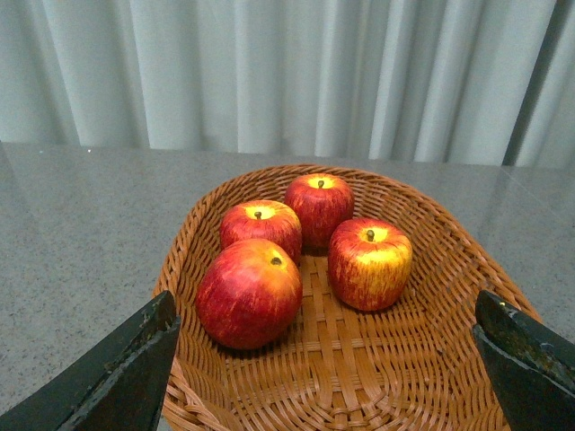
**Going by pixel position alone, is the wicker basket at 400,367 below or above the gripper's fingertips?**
below

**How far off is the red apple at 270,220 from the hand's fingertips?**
19.6 cm

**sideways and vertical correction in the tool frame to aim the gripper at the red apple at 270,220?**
left by 2.2 cm, down by 7.8 cm

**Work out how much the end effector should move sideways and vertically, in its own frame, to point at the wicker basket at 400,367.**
right by 7.0 cm, down by 14.5 cm

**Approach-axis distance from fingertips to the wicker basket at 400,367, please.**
8.7 cm

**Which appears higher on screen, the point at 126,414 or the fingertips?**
the fingertips

